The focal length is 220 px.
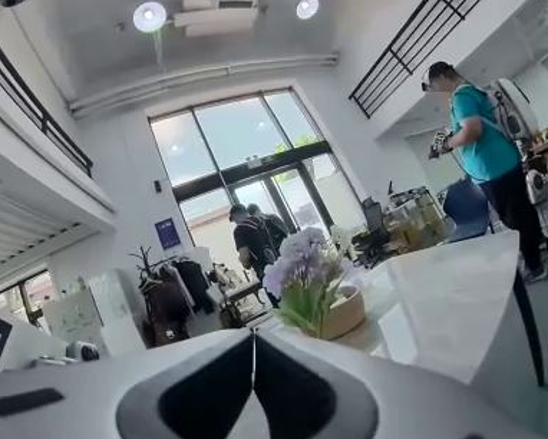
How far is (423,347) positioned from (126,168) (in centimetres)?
419.5

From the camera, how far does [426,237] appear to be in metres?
3.750

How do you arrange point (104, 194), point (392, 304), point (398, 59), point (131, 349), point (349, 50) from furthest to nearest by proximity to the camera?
point (349, 50)
point (398, 59)
point (104, 194)
point (131, 349)
point (392, 304)

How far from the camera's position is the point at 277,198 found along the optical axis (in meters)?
4.161

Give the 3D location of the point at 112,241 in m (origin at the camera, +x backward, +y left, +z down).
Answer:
(-2.871, 2.534, 0.348)

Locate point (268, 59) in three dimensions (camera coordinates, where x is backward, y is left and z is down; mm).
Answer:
(-4238, 52, -3595)

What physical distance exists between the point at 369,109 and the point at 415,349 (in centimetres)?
585.9

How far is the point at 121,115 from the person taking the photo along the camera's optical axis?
3.405 meters

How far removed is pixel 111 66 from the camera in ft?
10.560

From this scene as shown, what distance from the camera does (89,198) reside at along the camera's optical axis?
2269 millimetres

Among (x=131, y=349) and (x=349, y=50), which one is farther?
(x=349, y=50)

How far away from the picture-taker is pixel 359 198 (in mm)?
4597

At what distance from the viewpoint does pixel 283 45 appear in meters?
4.896

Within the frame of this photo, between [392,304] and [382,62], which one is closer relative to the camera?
[392,304]

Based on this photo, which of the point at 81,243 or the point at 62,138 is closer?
the point at 62,138

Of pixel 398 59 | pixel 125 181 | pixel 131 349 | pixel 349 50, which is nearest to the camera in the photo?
pixel 131 349

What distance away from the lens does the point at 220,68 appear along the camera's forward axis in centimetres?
384.5

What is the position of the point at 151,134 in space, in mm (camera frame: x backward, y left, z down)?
(-3505, 2255, -1611)

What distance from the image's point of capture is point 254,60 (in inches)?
161.39

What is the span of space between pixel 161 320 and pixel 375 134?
5.737 meters

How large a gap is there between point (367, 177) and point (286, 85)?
301.4 cm

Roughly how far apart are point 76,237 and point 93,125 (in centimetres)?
222.1

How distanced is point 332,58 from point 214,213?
5118 mm
